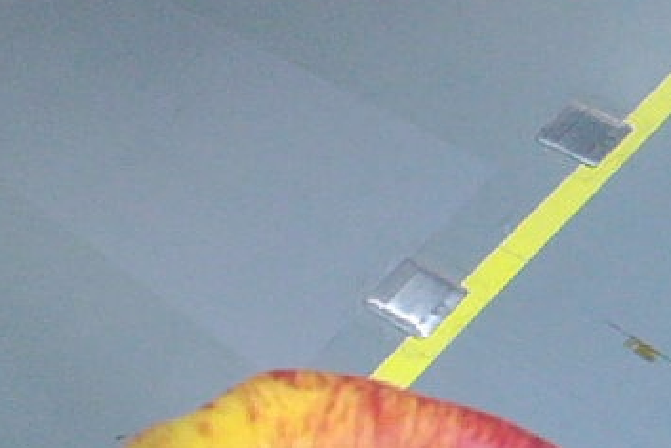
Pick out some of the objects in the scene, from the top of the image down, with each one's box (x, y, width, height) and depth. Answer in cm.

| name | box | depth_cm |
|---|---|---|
| silver metal plate | [538, 103, 95, 63] | 158.6 |
| silver metal plate | [366, 259, 101, 78] | 140.7 |

